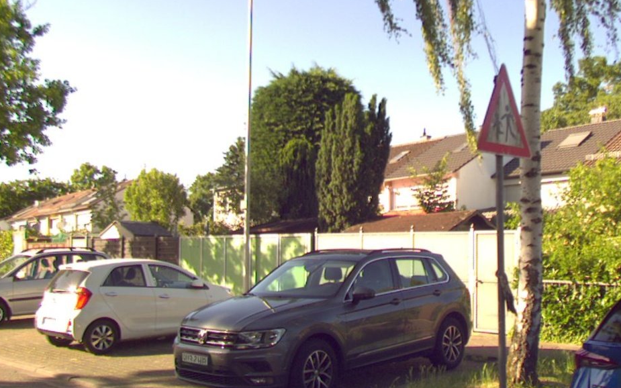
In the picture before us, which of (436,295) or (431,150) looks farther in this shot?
(431,150)

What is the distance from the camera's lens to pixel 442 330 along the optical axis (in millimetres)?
8744

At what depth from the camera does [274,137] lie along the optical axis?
24.8m

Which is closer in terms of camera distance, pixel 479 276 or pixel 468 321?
pixel 468 321

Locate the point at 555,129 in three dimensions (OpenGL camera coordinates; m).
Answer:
(16.44, 4.19, -44.33)

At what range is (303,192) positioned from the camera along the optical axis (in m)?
20.3

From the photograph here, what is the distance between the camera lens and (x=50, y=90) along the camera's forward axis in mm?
19591

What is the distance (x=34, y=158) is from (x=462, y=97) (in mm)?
13349

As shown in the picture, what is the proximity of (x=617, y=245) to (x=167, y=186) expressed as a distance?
66.9 ft

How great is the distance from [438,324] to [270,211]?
465 inches

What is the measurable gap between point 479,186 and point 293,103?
12889mm

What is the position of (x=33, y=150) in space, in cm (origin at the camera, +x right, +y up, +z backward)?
(-800, 121, -1999)

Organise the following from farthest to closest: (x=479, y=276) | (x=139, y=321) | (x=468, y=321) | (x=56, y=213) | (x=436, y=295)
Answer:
(x=56, y=213) → (x=479, y=276) → (x=139, y=321) → (x=468, y=321) → (x=436, y=295)

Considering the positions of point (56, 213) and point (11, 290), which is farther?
point (56, 213)

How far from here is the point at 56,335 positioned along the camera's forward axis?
441 inches

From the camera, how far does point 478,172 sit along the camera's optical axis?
33.4 meters

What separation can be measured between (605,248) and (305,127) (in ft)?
49.9

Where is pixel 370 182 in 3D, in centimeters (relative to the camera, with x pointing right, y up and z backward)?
(142, 26, -1553)

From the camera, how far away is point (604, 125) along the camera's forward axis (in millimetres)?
33754

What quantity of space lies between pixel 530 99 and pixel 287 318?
130 inches

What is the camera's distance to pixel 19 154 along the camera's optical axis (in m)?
20.1

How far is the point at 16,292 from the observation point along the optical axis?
14918 mm

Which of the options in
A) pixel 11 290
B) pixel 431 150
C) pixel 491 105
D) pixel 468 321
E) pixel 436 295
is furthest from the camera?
pixel 431 150
